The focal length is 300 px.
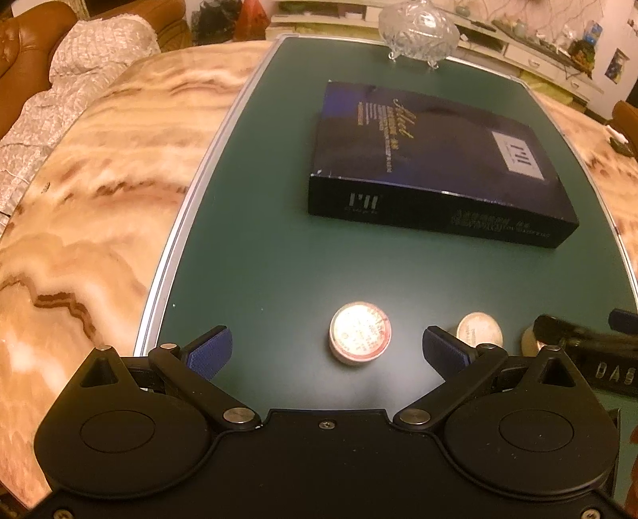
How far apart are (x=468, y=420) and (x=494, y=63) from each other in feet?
6.970

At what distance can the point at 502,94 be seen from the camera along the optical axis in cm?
43.5

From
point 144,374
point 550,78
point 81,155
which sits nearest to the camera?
point 144,374

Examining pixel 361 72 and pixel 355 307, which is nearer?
pixel 355 307

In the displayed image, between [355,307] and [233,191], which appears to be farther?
[233,191]

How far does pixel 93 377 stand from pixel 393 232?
0.235m

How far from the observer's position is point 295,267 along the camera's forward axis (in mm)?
231

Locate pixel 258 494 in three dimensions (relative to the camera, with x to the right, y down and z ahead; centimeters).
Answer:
(-1.2, 4.0, 3.8)

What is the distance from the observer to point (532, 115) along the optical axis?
1.353 feet

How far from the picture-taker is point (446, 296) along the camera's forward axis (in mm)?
226

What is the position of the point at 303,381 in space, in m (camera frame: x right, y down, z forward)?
(-0.016, 0.083, 0.188)

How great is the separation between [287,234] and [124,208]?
0.622ft

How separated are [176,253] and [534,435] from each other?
10.05 inches

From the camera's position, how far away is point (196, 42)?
1387mm

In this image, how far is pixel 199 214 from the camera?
250 mm

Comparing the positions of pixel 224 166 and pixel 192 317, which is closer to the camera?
pixel 192 317

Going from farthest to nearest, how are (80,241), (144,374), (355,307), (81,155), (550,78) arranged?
(550,78) → (81,155) → (80,241) → (355,307) → (144,374)

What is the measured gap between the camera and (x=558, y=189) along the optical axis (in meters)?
0.237

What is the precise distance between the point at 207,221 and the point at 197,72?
371mm

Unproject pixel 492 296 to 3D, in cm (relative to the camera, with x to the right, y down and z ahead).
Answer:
(14.3, 3.3, 22.7)

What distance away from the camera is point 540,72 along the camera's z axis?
4.251ft

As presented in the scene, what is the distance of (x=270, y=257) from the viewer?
0.766ft

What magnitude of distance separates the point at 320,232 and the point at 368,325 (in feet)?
0.307
